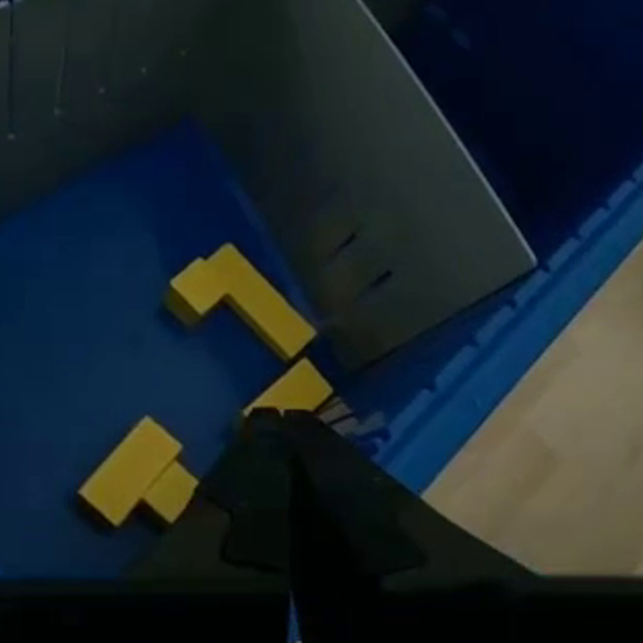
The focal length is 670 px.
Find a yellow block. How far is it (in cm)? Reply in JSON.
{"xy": [116, 486], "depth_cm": 37.0}
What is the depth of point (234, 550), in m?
0.062
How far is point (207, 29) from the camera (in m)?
0.404
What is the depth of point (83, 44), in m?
0.325
